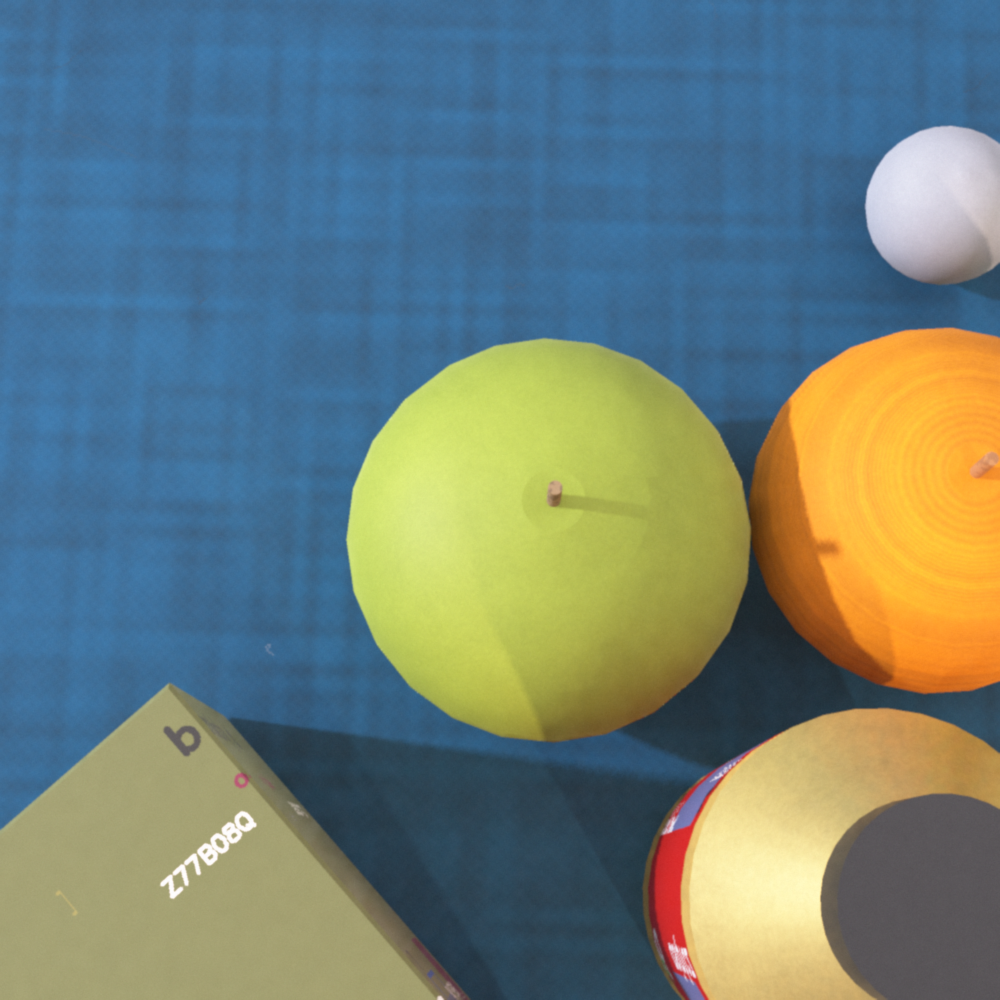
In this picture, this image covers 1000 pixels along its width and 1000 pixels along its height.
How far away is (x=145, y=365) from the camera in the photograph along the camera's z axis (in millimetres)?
392

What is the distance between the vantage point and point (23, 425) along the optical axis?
389mm

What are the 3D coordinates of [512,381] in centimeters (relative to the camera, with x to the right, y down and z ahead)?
(0.2, -2.2, 32.2)

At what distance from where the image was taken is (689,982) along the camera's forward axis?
30.5 cm

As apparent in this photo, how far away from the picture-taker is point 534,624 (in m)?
0.311

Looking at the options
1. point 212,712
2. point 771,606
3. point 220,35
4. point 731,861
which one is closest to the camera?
point 731,861

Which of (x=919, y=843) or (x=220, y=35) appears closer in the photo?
(x=919, y=843)

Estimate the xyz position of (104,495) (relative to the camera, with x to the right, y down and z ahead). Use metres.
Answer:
(-0.087, -0.001, 0.386)

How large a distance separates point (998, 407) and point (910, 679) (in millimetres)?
55

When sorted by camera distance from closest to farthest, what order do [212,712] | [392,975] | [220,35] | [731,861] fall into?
[731,861]
[392,975]
[212,712]
[220,35]

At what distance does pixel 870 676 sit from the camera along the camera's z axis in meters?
0.344

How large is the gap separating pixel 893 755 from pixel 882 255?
0.495ft

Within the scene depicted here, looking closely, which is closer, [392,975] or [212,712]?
[392,975]

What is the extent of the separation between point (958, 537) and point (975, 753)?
5.4 cm

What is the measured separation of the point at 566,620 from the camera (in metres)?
0.311

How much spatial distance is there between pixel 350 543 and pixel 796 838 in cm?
11.4

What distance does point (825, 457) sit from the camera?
328mm

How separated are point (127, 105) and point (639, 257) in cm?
12.4

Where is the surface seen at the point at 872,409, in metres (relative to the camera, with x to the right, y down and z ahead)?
(0.069, -0.017, 0.326)

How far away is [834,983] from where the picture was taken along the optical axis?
252 mm

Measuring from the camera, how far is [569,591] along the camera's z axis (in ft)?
1.015

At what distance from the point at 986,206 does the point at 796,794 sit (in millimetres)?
156
